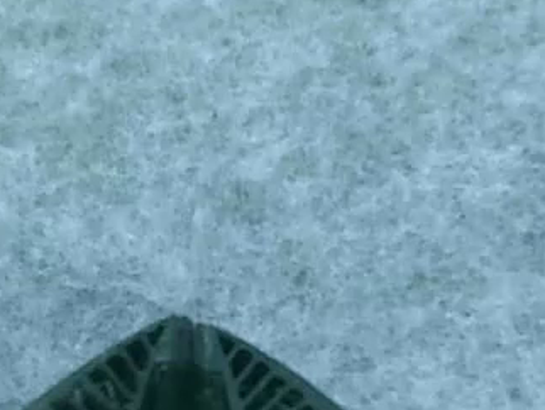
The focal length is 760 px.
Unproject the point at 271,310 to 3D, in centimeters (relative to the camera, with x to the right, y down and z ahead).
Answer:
(0.0, 2.0, 14.1)

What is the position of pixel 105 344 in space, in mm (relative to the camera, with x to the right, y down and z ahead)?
(-31, 26, 141)

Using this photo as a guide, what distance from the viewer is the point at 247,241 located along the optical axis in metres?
0.143

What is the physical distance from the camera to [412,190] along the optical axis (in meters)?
0.144

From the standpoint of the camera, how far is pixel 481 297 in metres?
0.140

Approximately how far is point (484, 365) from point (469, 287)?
0.014 m

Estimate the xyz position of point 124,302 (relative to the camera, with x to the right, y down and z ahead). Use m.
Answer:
(-0.028, 0.018, 0.142)

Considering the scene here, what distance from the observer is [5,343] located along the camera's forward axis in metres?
0.141

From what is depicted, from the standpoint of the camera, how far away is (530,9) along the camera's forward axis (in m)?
0.148

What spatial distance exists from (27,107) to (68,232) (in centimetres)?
2.7

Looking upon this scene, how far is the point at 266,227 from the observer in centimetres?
14.3

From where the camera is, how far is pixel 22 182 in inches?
5.75

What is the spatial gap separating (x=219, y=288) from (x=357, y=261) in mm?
26

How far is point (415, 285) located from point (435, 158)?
24 mm

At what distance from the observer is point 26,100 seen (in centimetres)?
14.9

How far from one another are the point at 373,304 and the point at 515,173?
0.036 m

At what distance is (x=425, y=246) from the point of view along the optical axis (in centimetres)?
14.2
